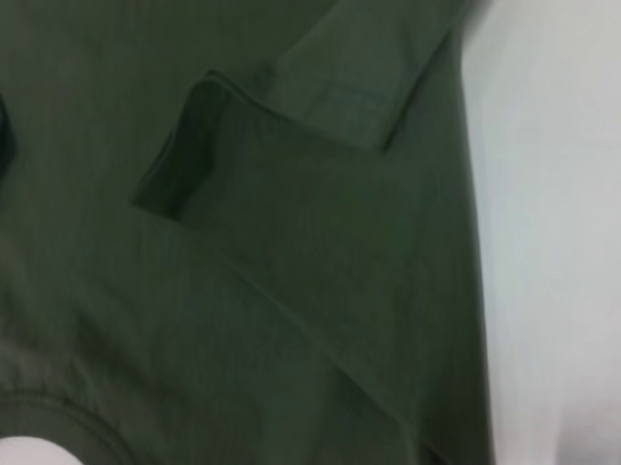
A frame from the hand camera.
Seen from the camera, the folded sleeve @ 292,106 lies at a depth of 272 millimetres.
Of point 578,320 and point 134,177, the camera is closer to point 578,320.
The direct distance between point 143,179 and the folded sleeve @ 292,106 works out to 88 millimetres.
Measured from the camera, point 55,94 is 369 millimetres away.
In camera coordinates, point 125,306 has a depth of 321 millimetres.
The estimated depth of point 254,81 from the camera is 287 millimetres.
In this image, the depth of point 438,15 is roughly 241 millimetres.
